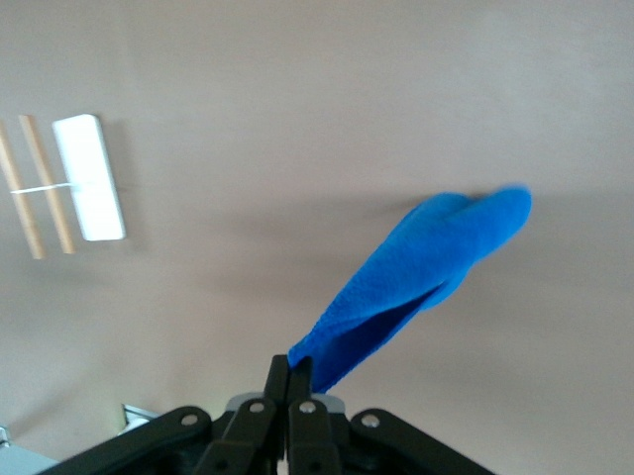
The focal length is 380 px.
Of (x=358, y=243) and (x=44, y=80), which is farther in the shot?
(x=44, y=80)

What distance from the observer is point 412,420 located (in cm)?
62.1

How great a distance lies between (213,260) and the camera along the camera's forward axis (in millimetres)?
703

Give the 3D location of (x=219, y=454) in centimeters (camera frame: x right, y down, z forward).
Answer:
(-2.4, 5.1, 8.9)

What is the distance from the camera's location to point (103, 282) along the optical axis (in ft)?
2.75

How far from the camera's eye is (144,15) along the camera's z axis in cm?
63.6

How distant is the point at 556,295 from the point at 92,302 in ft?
2.98

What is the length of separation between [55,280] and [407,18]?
0.93 m

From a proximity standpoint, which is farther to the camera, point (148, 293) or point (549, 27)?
point (148, 293)

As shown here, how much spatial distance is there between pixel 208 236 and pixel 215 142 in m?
0.17

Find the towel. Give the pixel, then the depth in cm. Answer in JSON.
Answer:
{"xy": [416, 282], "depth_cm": 20.7}

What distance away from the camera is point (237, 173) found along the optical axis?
0.64 m

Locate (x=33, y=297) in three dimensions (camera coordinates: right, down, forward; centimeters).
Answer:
(-72.1, 14.7, 95.6)

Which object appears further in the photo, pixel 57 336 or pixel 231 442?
pixel 57 336

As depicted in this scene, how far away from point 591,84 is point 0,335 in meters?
1.43

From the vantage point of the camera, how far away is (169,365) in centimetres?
81.8

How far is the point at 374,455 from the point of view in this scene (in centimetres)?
10.2

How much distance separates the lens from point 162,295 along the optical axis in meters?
0.78
